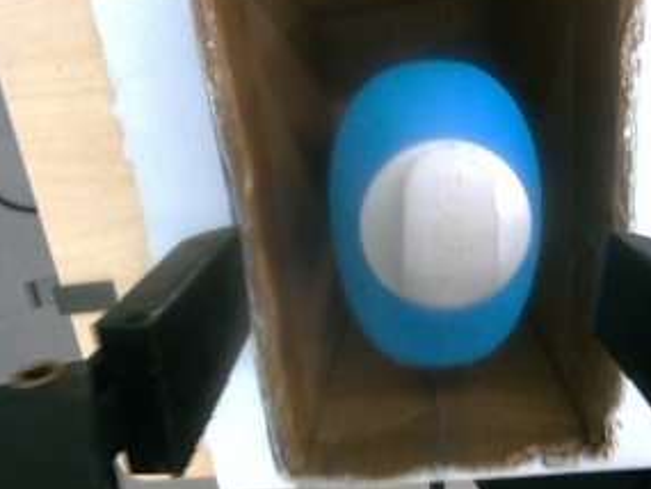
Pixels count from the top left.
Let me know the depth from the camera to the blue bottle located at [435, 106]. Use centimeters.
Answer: roughly 9.4 centimeters
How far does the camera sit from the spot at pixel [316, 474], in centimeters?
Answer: roughly 15.0 centimeters
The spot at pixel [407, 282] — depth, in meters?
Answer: roughly 0.092 meters
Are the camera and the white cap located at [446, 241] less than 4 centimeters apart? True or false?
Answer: false
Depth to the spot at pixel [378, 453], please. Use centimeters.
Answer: roughly 15.2 centimeters
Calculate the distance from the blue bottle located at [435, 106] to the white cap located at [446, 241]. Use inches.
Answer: roughly 1.1 inches
